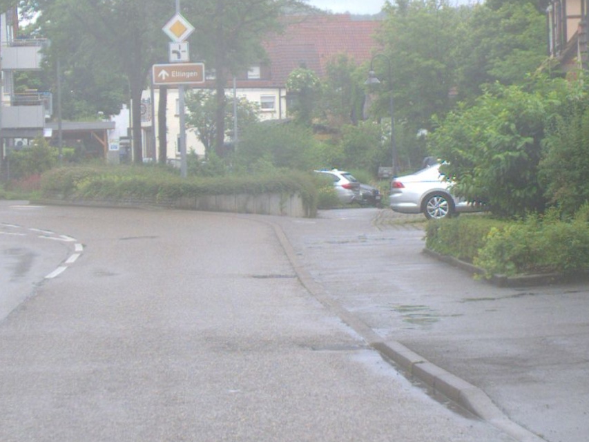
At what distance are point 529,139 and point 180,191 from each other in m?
30.7

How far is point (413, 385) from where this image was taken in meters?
16.3

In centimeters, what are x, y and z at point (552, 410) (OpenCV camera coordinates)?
(151, 110, 1393)

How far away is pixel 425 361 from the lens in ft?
56.5

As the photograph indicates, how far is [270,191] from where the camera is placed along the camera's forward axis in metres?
58.9

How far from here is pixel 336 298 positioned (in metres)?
25.9

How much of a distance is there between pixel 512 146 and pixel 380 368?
486 inches

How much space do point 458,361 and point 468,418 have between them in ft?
9.29

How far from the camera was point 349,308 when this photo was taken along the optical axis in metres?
23.9

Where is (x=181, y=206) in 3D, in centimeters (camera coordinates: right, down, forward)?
(-279, -34, 5862)

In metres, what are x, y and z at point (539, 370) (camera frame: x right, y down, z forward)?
(1.71, 1.04, 16.60)

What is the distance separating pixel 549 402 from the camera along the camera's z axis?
14.4 metres

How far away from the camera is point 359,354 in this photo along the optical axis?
19.0 metres

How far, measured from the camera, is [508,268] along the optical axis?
2616 cm

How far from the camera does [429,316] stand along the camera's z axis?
22588 millimetres
